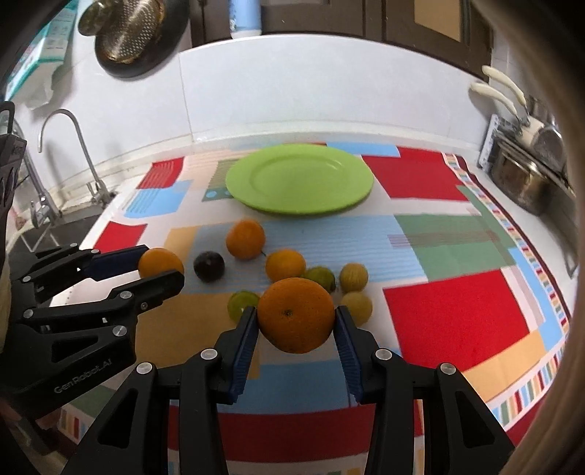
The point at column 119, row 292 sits 3.5 inches from the camera.
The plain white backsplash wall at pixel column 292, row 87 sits 13.4 inches from the camera.
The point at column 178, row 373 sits 2.6 inches from the camera.
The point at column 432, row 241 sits 9.5 inches from the camera.
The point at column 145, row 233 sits 10.3 inches from the camera.
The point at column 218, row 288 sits 7.9 inches from the camera.
